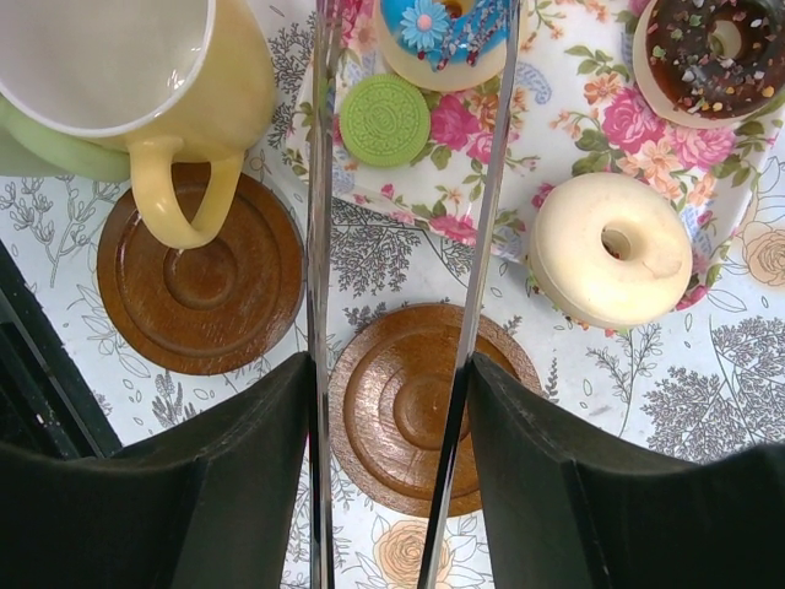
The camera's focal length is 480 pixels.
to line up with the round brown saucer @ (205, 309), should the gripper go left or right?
Left.

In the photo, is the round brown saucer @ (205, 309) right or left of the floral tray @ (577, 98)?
Left.

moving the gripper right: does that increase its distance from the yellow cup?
Yes.

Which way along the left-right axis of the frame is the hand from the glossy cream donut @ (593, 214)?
Left.

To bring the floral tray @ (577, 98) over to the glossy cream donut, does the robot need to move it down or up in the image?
Down.

